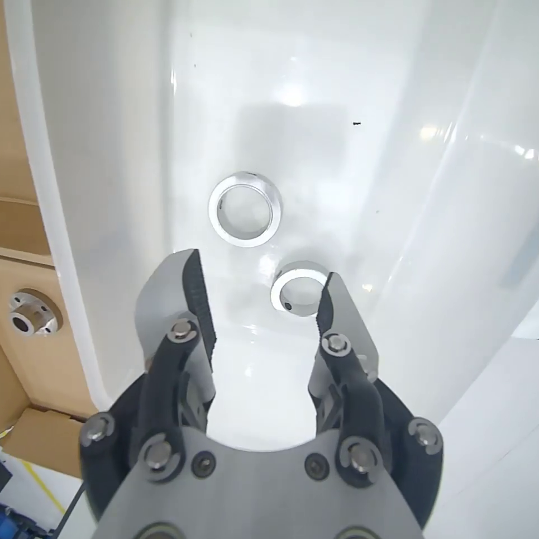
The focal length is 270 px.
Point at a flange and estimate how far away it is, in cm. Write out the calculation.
Pixel: (29, 318)
Endpoints: (36, 290), (36, 334)
Span in pixels = 334 − 290 = 44 px
Real span ≈ 4.4 cm
Depth = focal length × real span ÷ span in pixels = 270 × 4.4 ÷ 44 = 27.0 cm
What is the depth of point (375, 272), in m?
0.201
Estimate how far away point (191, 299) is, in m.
0.105
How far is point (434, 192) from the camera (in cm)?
16.8
